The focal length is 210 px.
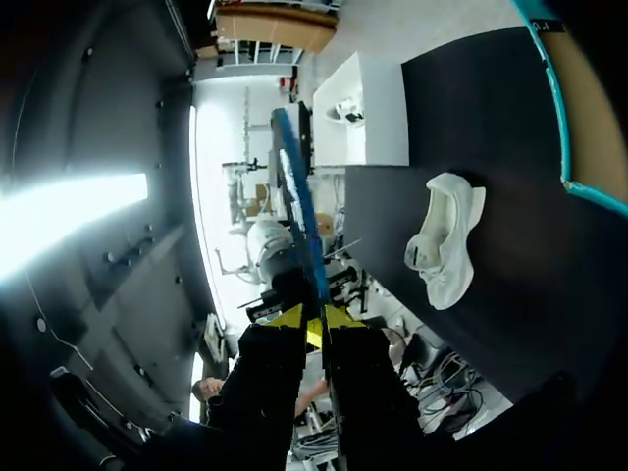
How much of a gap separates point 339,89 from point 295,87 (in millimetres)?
4529

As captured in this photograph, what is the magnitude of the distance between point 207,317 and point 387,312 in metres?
4.97

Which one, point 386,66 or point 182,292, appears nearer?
point 386,66

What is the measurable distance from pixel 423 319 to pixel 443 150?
439 mm

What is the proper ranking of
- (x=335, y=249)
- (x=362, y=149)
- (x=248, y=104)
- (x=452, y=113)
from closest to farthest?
(x=452, y=113) → (x=362, y=149) → (x=335, y=249) → (x=248, y=104)

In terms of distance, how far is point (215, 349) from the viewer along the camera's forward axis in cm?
459.4

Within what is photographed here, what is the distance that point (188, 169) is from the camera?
12.831 feet

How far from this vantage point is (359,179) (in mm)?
755

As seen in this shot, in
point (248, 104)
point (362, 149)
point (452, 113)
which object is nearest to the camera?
point (452, 113)

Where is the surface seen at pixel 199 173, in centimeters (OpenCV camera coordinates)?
(-263.0, -131.8, 406.6)

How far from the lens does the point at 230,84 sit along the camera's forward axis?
356.3 centimetres

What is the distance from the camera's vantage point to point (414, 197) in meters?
0.49

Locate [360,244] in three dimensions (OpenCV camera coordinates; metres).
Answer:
(0.178, 0.053, 0.813)

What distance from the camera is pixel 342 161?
80.1 centimetres

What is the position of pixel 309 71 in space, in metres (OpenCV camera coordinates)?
(-0.118, -3.089, 3.142)

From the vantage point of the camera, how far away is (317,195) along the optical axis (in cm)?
373.2

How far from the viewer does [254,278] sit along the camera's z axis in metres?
2.07

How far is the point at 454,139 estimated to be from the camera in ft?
1.10

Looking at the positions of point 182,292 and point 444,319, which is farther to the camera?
point 182,292

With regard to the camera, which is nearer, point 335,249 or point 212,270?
point 335,249

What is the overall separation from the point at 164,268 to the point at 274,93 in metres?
4.61

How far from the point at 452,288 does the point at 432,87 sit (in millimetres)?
452

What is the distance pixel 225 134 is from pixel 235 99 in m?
0.87
